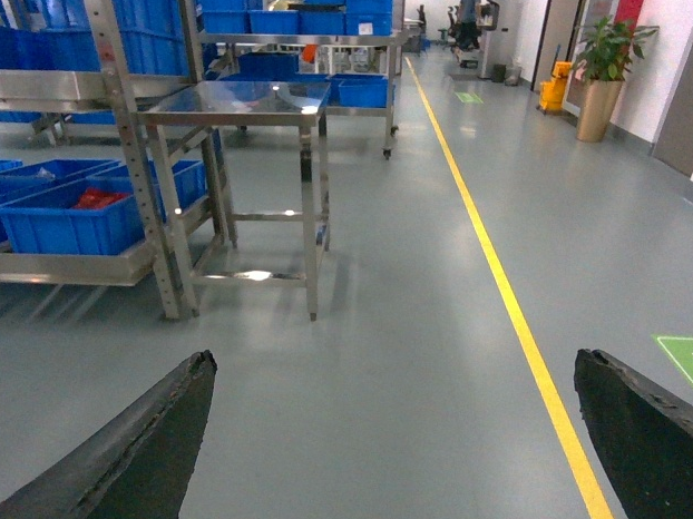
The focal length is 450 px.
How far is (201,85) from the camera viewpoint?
6.030 feet

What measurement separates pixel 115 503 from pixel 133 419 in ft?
0.046

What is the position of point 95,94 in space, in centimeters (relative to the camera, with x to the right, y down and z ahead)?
(-69.2, -45.6, 124.6)

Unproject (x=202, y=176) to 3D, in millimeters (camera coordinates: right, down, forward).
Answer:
(-711, -408, 2222)

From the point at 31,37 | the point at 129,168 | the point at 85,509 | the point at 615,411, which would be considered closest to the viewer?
the point at 85,509

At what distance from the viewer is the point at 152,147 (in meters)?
1.413

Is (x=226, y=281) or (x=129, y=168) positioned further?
(x=226, y=281)

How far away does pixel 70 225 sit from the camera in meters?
1.406

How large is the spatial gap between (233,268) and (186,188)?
417 mm

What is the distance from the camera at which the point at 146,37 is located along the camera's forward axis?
63.96 inches

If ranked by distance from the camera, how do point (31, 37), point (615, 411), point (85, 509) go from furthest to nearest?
1. point (31, 37)
2. point (615, 411)
3. point (85, 509)

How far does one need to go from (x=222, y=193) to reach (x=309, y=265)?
2.466 feet

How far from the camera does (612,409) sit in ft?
0.284

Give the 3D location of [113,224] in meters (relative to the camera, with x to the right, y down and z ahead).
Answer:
(-0.752, -0.112, 1.450)

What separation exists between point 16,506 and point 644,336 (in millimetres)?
2002

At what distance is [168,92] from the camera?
5.322 feet

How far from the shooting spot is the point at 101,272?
57.33 inches

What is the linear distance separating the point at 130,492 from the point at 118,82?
1.460 m

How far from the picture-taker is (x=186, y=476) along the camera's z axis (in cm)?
8.7

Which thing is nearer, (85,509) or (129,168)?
(85,509)

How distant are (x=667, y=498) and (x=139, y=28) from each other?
1894 millimetres

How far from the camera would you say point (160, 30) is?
172.1 centimetres
